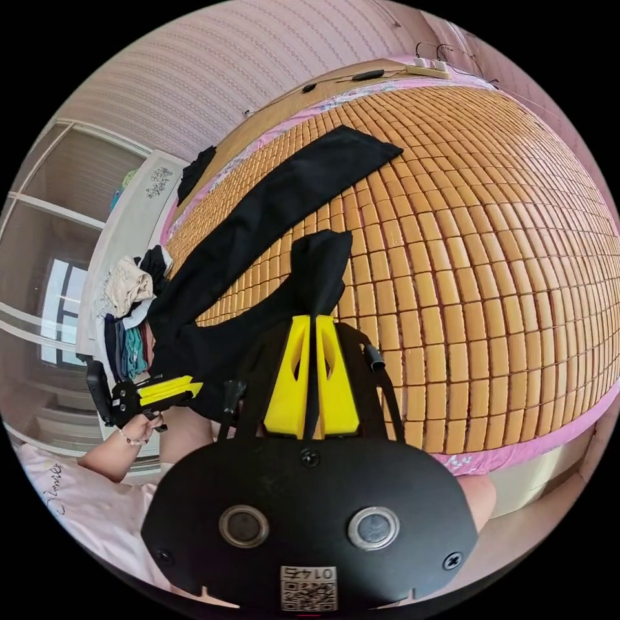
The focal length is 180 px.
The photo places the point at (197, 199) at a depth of 833 millimetres.
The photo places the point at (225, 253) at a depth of 417 millimetres.
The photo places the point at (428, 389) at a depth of 173 millimetres.
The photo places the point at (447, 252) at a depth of 184 millimetres.
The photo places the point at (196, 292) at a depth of 471 millimetres.
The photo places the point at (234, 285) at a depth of 398 millimetres.
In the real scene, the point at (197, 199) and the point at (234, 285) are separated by 921 millimetres, point to point.
